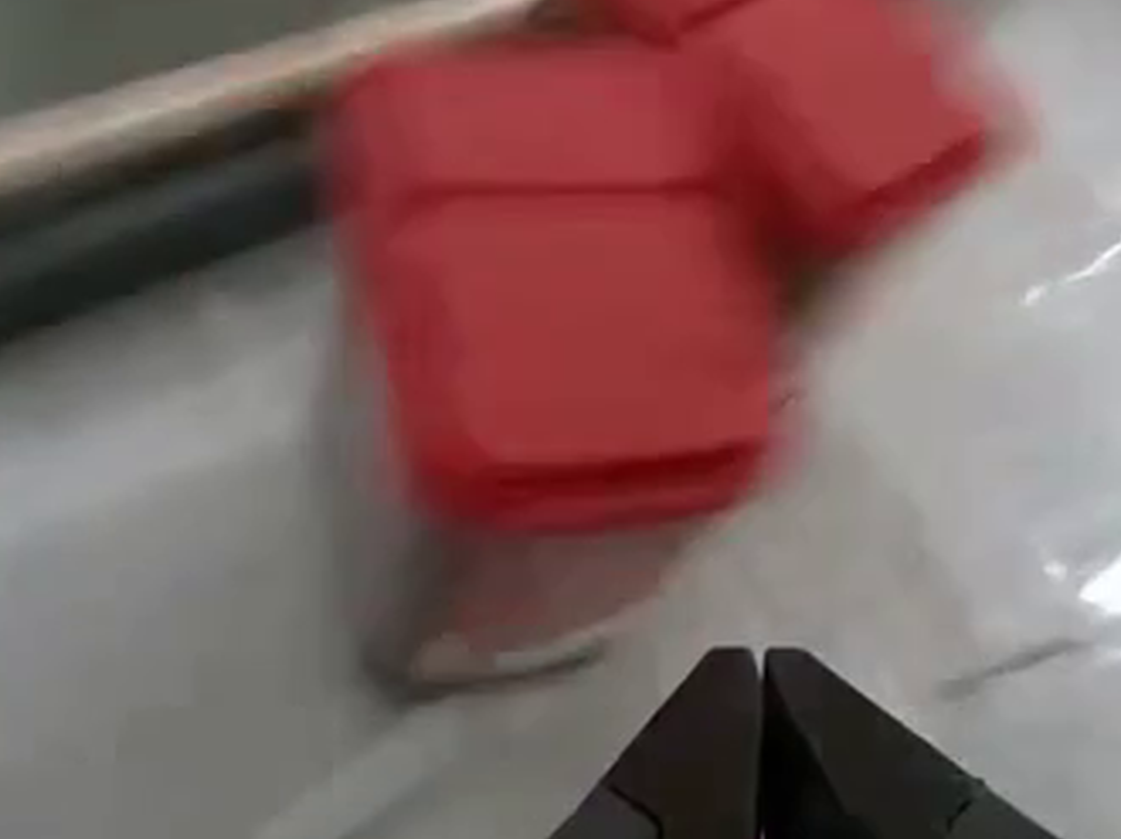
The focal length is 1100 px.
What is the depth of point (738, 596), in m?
0.217
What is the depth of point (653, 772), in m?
0.076
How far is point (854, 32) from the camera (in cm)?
15.0
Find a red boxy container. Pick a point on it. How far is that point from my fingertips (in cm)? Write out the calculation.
Where the fingertips would meet: at (768, 705), depth ≈ 11.0 cm
Red boxy container: at (558, 270), depth ≈ 12.0 cm
Ahead = object depth - fingertip depth = 12.0 - 11.0 = 1.0 cm
Right of the fingertips ≈ -2.2 cm
Down from the fingertips ≈ -4.6 cm
Straight-line distance = √(ahead² + right² + down²) = √(1.0² + (-2.2)² + (-4.6)²) = 5.2 cm
